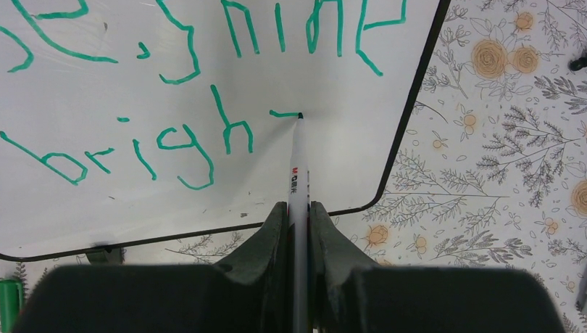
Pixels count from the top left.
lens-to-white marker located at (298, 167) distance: 155 millimetres
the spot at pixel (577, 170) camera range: 319 millimetres
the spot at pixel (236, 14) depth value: 137 millimetres
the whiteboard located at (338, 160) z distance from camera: 221 millimetres
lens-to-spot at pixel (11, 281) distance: 260 millimetres
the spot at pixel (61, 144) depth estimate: 175 millimetres
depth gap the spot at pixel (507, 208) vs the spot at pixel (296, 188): 167 millimetres
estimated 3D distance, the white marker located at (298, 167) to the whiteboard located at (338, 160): 73 millimetres
